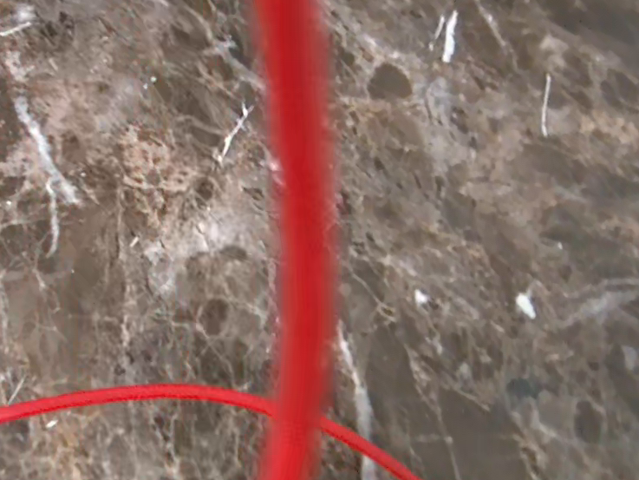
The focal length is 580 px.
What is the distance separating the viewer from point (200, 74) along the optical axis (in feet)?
0.686

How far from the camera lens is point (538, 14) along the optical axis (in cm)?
25.5

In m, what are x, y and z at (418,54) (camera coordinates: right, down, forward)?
(0.034, -0.066, 0.233)

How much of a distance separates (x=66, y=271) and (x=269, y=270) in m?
0.062

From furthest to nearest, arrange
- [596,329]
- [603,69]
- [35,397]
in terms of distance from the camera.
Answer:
[603,69] → [596,329] → [35,397]

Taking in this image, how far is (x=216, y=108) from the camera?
0.203 metres

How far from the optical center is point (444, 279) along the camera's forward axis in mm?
190

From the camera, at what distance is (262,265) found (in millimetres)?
179

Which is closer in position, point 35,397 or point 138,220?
point 35,397

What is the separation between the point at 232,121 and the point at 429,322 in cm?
8.9

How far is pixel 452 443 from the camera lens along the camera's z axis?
0.549 feet

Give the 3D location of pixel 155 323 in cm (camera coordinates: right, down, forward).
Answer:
(-4.8, 2.3, 16.3)

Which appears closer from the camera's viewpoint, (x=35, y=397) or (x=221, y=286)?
(x=35, y=397)

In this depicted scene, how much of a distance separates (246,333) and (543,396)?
8.4 cm

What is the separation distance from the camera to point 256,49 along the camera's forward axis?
0.721 ft

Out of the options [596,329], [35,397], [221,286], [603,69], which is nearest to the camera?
[35,397]

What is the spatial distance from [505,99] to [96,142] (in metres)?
0.147

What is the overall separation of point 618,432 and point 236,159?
0.131 meters

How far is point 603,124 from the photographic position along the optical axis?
9.15 inches

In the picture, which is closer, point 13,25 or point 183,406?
point 183,406

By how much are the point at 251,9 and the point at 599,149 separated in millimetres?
133

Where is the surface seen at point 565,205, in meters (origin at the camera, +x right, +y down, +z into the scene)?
(0.076, -0.011, 0.213)

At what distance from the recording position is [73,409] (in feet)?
0.483
